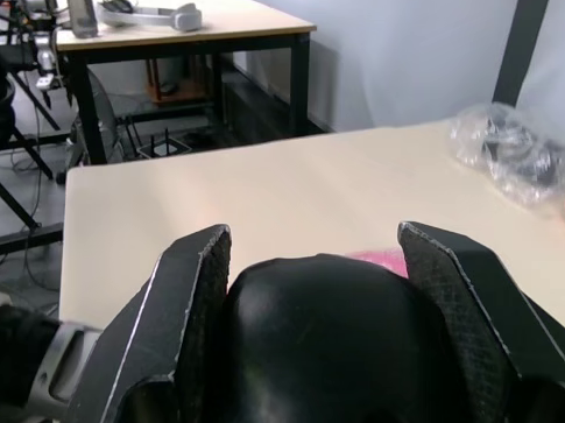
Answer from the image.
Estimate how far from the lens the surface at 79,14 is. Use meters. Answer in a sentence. The distance from the camera to the surface at 79,14 is 1.22 m.
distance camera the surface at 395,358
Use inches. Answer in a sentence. The camera is separated from the surface at 395,358 by 3 in.
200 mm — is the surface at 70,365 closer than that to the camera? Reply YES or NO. NO
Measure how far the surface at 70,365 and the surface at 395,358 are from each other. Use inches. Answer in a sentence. In the real scene, the surface at 70,365 and the surface at 395,358 are separated by 11 in, point to point.
